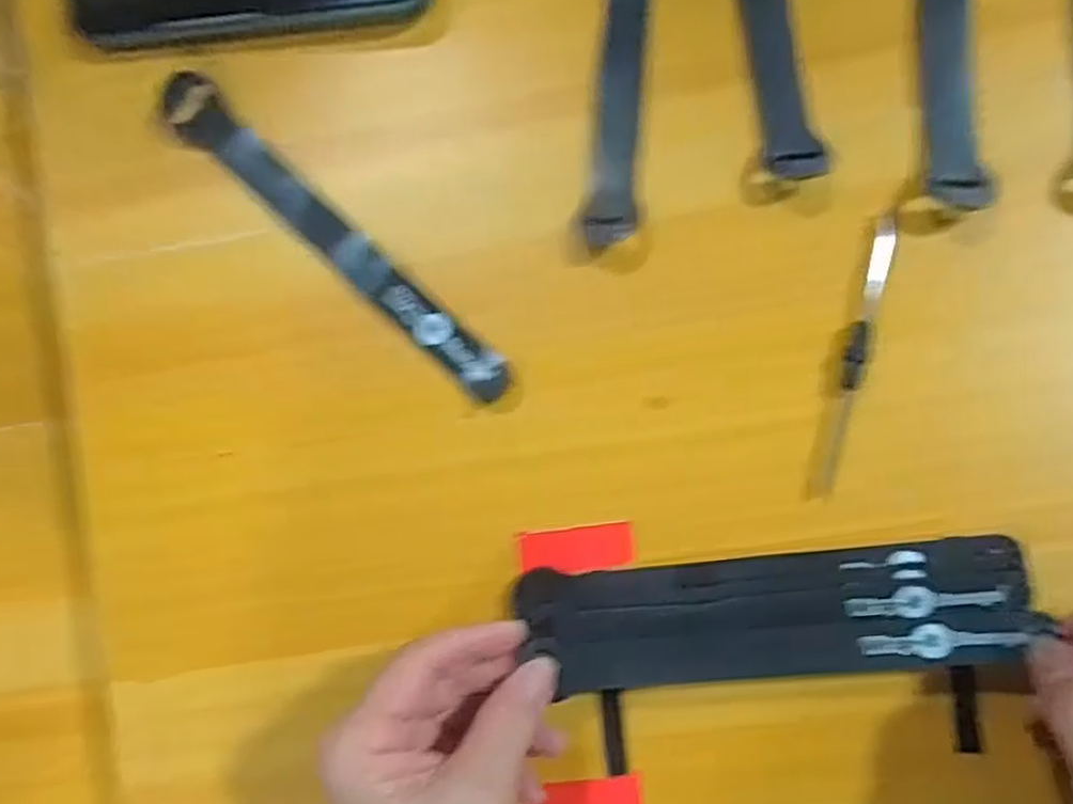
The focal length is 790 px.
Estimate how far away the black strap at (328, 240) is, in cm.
33.7
